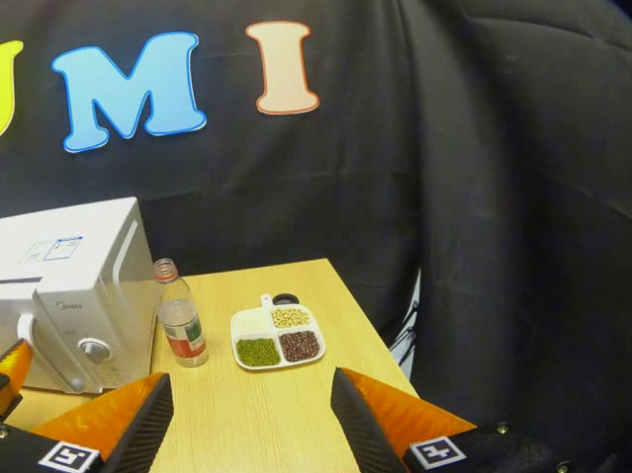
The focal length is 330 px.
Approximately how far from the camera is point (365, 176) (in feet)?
2.98

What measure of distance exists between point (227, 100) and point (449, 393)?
1.08 m

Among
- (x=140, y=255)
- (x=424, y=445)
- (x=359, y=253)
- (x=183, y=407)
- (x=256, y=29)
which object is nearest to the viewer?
(x=424, y=445)

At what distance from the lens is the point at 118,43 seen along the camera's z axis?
1.668 ft

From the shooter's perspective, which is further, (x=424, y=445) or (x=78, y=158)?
(x=78, y=158)

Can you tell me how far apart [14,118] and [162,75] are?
402 mm

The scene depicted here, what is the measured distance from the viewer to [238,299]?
0.67 metres

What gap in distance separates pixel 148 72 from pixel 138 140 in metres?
0.20

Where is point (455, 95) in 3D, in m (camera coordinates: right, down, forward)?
(0.355, -0.378, 0.642)

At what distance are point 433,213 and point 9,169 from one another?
1.08m

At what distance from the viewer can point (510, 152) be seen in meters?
0.57

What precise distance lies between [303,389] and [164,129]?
27.38 inches

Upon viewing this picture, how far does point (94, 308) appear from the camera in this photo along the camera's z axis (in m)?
0.29

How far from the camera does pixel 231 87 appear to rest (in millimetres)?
680

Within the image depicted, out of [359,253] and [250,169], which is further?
[359,253]

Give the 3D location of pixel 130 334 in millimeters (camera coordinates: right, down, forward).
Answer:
(-265, 164, 382)

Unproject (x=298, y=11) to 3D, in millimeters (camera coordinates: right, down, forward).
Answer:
(-2, -692, 655)

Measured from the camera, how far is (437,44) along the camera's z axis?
625mm

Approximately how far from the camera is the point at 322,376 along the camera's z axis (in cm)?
48.5

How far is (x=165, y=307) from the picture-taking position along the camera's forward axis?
16.30 inches

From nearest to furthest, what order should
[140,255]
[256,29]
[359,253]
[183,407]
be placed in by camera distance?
[183,407], [140,255], [256,29], [359,253]

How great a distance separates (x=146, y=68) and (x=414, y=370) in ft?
3.92
